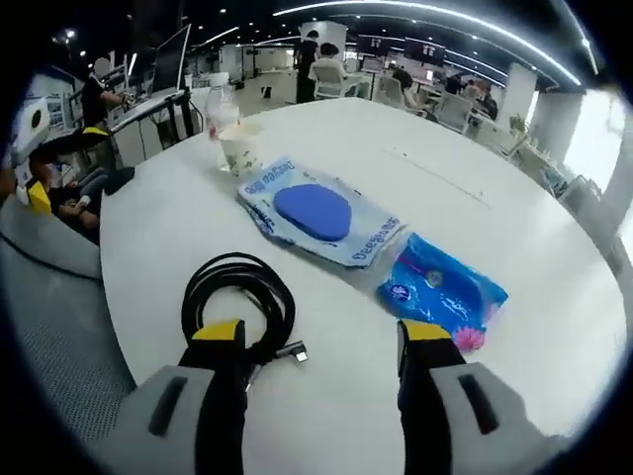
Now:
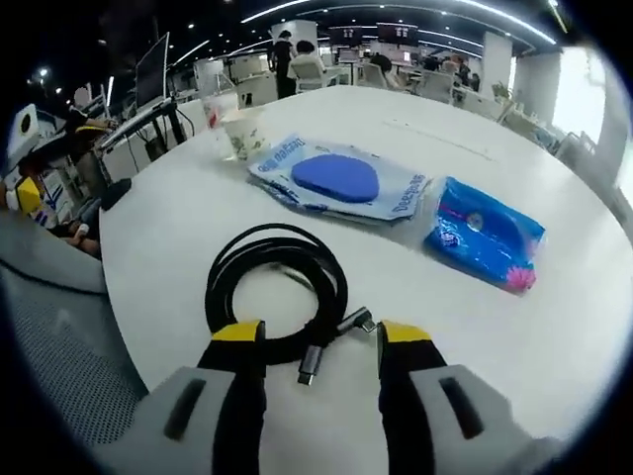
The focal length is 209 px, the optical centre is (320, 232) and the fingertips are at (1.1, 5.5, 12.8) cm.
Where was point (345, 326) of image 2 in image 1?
[283, 352]
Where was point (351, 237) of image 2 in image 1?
[312, 274]
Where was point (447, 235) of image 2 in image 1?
[400, 288]
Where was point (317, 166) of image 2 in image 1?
[299, 196]
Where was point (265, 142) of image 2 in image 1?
[257, 161]
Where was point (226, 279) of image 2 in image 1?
[200, 292]
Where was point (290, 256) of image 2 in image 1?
[252, 284]
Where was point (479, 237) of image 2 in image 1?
[434, 294]
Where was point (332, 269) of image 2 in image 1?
[284, 299]
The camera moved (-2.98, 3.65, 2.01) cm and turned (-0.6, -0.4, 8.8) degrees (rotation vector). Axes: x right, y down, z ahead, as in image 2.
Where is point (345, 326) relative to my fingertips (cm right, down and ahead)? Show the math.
Match in image 1: (283, 352)
Lens distortion: too large to triangulate
Estimated depth ≈ 12.2 cm
Right of the camera ≈ 1.6 cm
Down from the camera ≈ 5.9 cm
Offset = (right, down, depth) − fingertips = (1.6, 5.9, 12.2) − (1.1, 5.5, 12.8) = (0.5, 0.4, -0.6) cm
Is that point where the fingertips would close? yes
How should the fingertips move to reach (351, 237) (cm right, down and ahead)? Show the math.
Match in image 1: (312, 274)
Lens distortion: small
Corrected for the turn = (312, 274) rotated by (0.6, 0.4, -8.8) degrees = (320, 272)
Parallax in y = 272 − 237 = 35 px
Pixels from centre = 272 − 232 = 40 px
Depth = (focal length × move down − pixels from centre × move ahead) ÷ parallax = (209 × 3.65 − 40 × 2.01) ÷ 35 = (762.85 − 80.4) ÷ 35 = 682.45 ÷ 35 = 19.5 cm
Right of the camera = (x − centre x) × depth ÷ focal length = (351 − 320) × 19.5 ÷ 209 = 2.9 cm
Down from the camera = (y − centre y) × depth ÷ focal length = (237 − 232) × 19.5 ÷ 209 = 0.5 cm
Offset = (right, down, depth) − fingertips = (2.9, 0.5, 19.5) − (1.1, 5.5, 12.8) = (1.8, -5.0, 6.7) cm
Is that point where the fingertips would close? no
